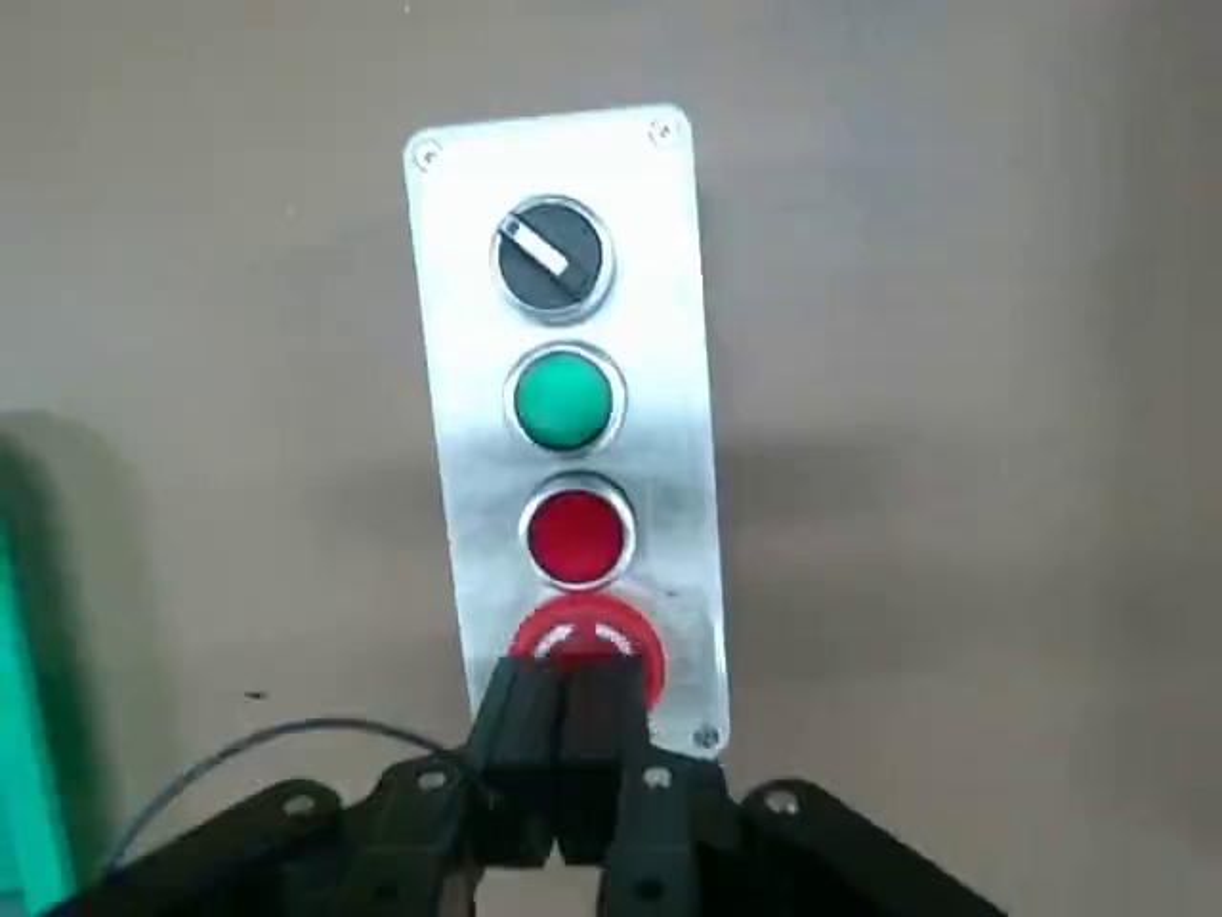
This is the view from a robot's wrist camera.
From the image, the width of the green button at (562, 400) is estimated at 1 inch.
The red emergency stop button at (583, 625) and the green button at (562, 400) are 2 inches apart.
